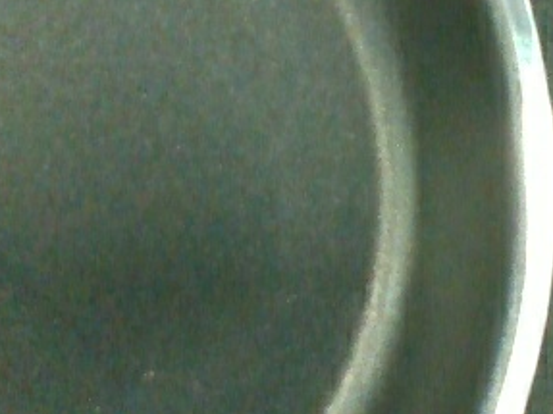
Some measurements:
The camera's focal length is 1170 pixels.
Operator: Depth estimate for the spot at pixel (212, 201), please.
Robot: Somewhere near 23.3 centimeters.
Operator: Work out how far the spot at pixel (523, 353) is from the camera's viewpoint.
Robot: About 19.0 centimeters.
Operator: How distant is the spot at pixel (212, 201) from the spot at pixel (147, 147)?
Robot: Looks like 1.7 centimeters.
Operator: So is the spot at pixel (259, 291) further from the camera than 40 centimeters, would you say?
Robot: no
